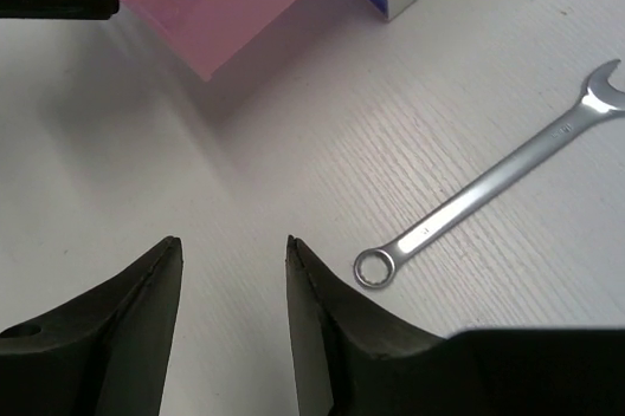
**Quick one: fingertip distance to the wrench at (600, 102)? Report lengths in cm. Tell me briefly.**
The wrench at (600, 102) lies roughly 23.0 cm from the fingertips.

